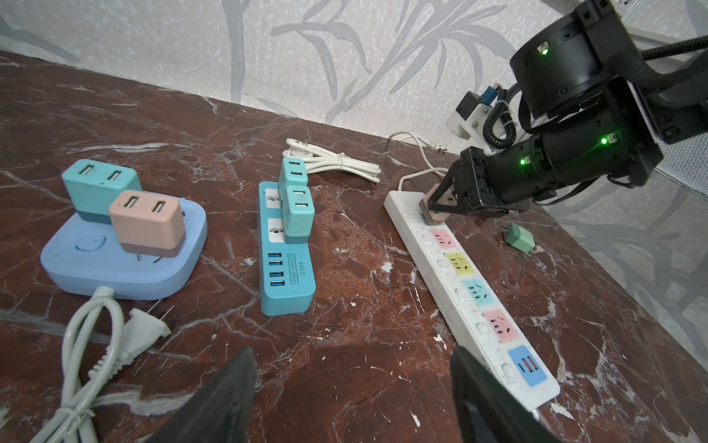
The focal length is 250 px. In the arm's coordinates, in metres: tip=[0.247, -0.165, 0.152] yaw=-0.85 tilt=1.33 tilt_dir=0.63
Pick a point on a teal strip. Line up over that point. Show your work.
Teal strip: at (287, 276)
Spot straight below the gripper: below the picture
Gap right in the picture ≈ -0.024 m
Gap up in the picture ≈ 0.113 m
Picture right, in the arm's axes = (cos(yaw), sin(yaw)) = (cos(-0.85), sin(-0.85)) = (0.660, -0.751)
Picture up, in the arm's axes = (-sin(yaw), cos(yaw)) = (0.751, 0.660)
Move = gap right × picture right + gap up × picture up = -0.024 × (0.660, -0.751) + 0.113 × (0.751, 0.660) = (0.069, 0.093) m
Goal = tip + move = (0.247, -0.165) + (0.069, 0.093) = (0.316, -0.072) m
Length of the move = √(0.069² + 0.093²) = 0.116 m
Lined up before moving (within 0.02 m)? 0.116 ≥ 0.02, so no
